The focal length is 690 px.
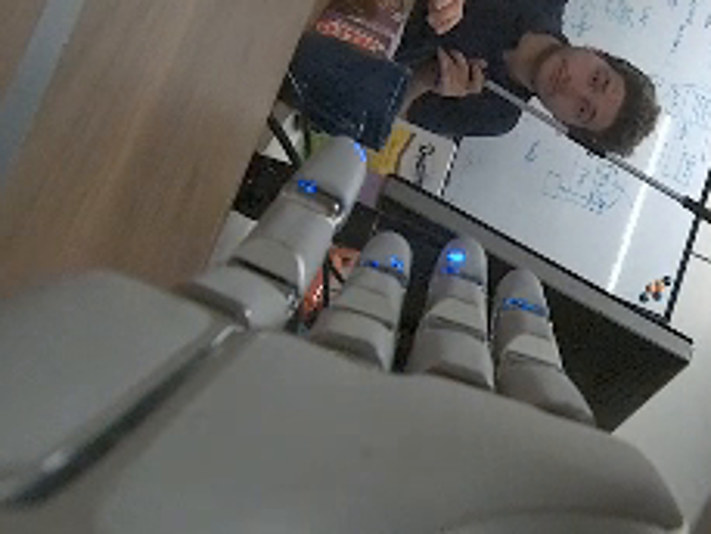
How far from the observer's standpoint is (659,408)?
2.14m

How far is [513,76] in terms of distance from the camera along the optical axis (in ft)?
4.65

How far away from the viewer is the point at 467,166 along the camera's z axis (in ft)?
6.08

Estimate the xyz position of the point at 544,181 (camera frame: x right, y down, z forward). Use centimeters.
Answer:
(51.5, -21.9, 185.9)

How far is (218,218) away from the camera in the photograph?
21.37 inches

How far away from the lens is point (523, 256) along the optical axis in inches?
27.47

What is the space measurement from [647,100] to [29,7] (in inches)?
48.74

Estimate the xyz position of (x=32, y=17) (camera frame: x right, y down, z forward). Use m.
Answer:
(-0.098, -0.077, 0.268)

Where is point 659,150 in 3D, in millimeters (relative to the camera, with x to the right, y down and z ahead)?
(882, -319, 1879)

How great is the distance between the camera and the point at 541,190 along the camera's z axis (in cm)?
185.9

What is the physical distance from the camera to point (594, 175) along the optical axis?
6.119 feet

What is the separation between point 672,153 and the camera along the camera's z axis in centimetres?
187.5

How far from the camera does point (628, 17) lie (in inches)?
74.20
